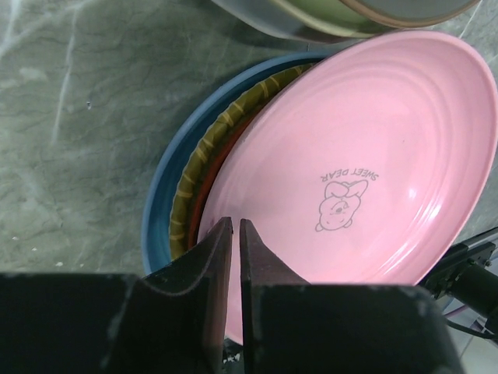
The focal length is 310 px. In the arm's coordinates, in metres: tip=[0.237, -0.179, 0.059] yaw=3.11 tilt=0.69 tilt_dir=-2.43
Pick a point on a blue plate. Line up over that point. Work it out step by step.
Blue plate: at (156, 255)
Spot straight below the gripper: (196, 187)
Error right in the image ≈ -0.034 m
Error up in the image ≈ -0.022 m
Image right, in the arm's axes = (cos(yaw), sin(yaw)) = (cos(3.11), sin(3.11)) = (-1.000, 0.032)
Image up, in the arm's axes = (-sin(yaw), cos(yaw)) = (-0.032, -1.000)
Move = error right × image right + error up × image up = -0.034 × (-1.000, 0.032) + (-0.022) × (-0.032, -1.000) = (0.035, 0.021) m
Target = tip + move = (0.237, -0.179) + (0.035, 0.021) = (0.272, -0.158) m
Distance to move = √(0.035² + 0.021²) = 0.041 m
Already lined up (within 0.02 m)? 0.041 ≥ 0.02, so no
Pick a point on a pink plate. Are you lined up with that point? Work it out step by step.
Pink plate: at (356, 177)
Spot straight below the gripper: (196, 187)
Error right in the image ≈ 0.082 m
Error up in the image ≈ 0.009 m
Image right, in the arm's axes = (cos(yaw), sin(yaw)) = (cos(3.11), sin(3.11)) = (-1.000, 0.032)
Image up, in the arm's axes = (-sin(yaw), cos(yaw)) = (-0.032, -1.000)
Move = error right × image right + error up × image up = 0.082 × (-1.000, 0.032) + 0.009 × (-0.032, -1.000) = (-0.082, -0.006) m
Target = tip + move = (0.237, -0.179) + (-0.082, -0.006) = (0.155, -0.185) m
Distance to move = √((-0.082)² + (-0.006)²) = 0.082 m
Lined up (within 0.02 m)? 0.082 ≥ 0.02, so no
